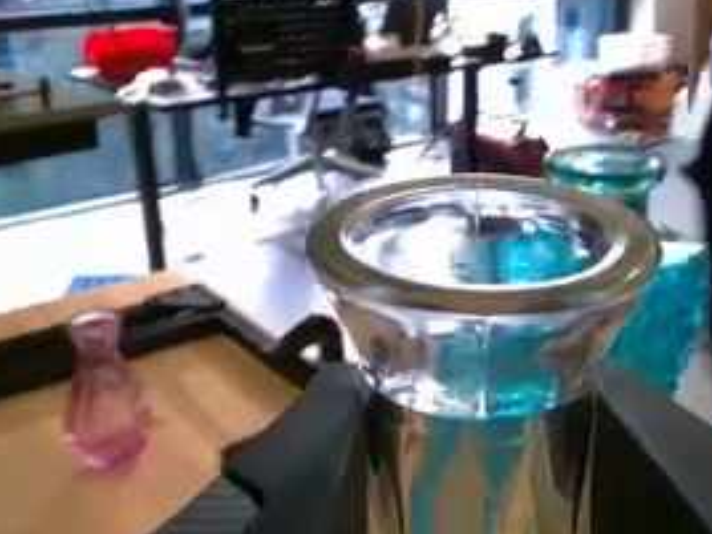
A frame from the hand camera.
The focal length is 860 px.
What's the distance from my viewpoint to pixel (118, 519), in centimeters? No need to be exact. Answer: Seen from the camera, pixel (118, 519) lies at a depth of 57 cm.
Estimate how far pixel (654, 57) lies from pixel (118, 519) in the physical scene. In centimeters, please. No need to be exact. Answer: Pixel (118, 519) and pixel (654, 57) sit about 515 cm from each other.
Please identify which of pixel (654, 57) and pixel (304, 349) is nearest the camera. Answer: Pixel (654, 57) and pixel (304, 349) differ in depth, and the closer of them is pixel (304, 349).
